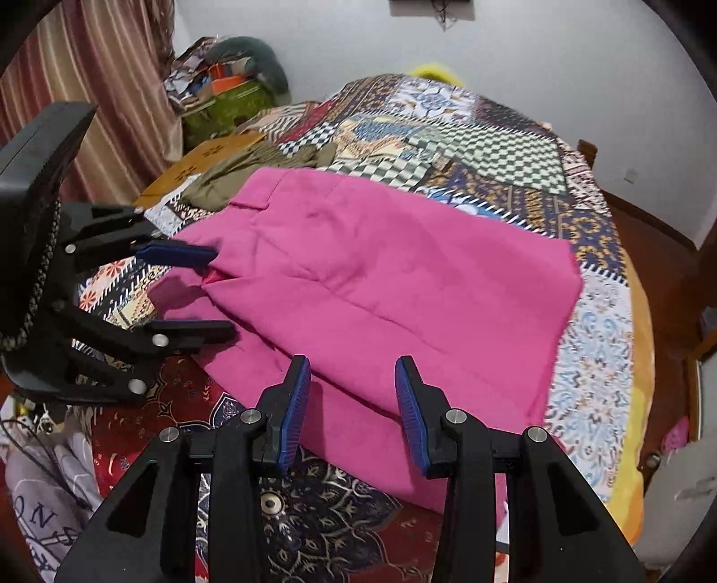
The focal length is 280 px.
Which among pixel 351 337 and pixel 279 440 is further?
pixel 351 337

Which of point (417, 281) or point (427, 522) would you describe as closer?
point (427, 522)

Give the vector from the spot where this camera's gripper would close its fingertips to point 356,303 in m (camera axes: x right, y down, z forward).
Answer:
(0.003, -0.033, 0.048)

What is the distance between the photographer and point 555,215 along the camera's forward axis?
0.269 meters

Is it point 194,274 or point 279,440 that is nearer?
point 279,440

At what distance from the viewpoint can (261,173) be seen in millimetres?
270

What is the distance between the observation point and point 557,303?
188mm

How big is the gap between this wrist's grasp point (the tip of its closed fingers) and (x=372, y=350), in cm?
2.2

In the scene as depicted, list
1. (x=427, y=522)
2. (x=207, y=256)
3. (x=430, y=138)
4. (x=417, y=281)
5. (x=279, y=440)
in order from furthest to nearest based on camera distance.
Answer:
1. (x=430, y=138)
2. (x=417, y=281)
3. (x=207, y=256)
4. (x=427, y=522)
5. (x=279, y=440)

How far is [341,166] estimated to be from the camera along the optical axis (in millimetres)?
337

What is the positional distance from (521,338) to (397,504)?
14.5 centimetres

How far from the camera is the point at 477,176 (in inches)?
13.81

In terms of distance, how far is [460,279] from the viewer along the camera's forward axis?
20.3 cm

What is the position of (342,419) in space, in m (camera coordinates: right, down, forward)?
(-0.004, 0.059, 0.126)

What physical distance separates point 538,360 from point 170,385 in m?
0.251

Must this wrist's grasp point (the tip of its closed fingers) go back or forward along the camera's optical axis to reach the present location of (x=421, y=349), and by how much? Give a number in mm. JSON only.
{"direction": "forward", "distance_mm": 26}

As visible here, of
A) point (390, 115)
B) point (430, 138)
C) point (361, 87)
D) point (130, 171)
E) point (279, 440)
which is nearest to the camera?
point (279, 440)

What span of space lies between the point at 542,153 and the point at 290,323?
511 millimetres

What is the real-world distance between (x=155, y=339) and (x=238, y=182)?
38.4 centimetres

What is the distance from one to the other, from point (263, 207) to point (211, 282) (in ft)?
0.338

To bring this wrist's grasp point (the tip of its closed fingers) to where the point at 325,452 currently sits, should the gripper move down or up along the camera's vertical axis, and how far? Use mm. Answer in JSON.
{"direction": "down", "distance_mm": 37}

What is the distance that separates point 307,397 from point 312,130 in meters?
0.596

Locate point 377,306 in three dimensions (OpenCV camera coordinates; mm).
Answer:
(17, 6, 178)

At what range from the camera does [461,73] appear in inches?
37.77

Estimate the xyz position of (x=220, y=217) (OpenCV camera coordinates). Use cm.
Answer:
(-12.1, -7.5, 23.2)

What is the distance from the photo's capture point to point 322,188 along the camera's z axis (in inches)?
9.64

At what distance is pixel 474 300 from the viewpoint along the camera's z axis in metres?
0.194
